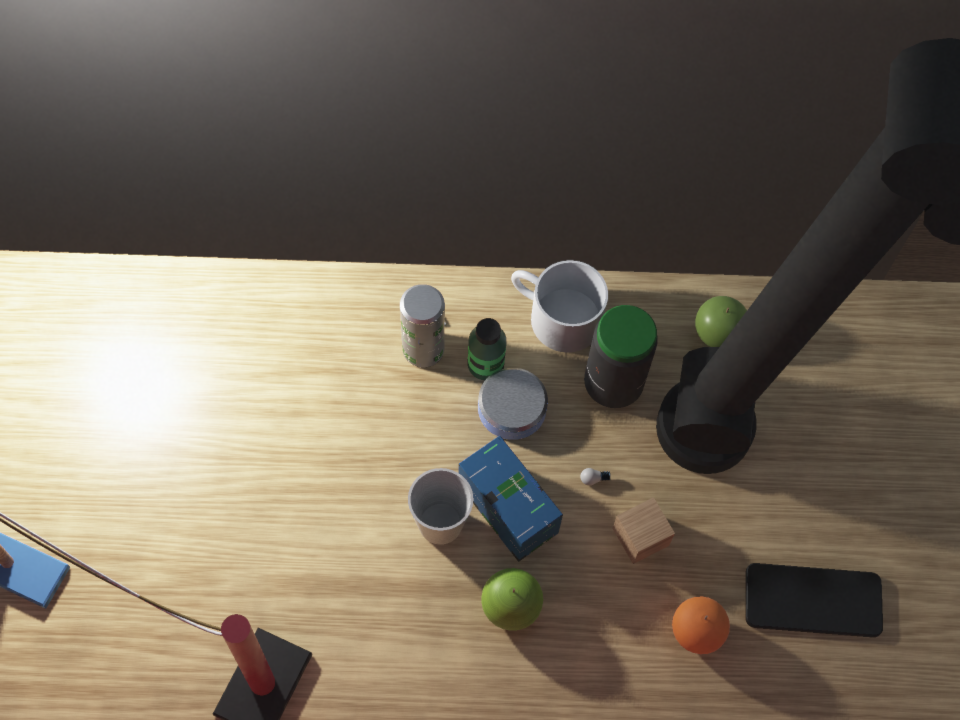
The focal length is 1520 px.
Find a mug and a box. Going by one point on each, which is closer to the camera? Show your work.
Mug: at (565, 304), depth ≈ 193.7 cm
Box: at (510, 498), depth ≈ 175.6 cm
Compare the depths: 175.6 < 193.7
Closer to the camera: box
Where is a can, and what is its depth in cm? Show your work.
Pixel: (422, 325)
Edges: (401, 326), (444, 326)
Span in the image = 444 − 401 = 43 px
Real span ≈ 5.1 cm
Depth = focal length × real span ÷ span in the image = 1520 × 5.1 ÷ 43 = 180.3 cm
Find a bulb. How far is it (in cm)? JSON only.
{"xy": [594, 476], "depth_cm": 182.7}
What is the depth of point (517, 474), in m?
1.768
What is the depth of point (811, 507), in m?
1.839
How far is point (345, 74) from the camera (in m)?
2.052
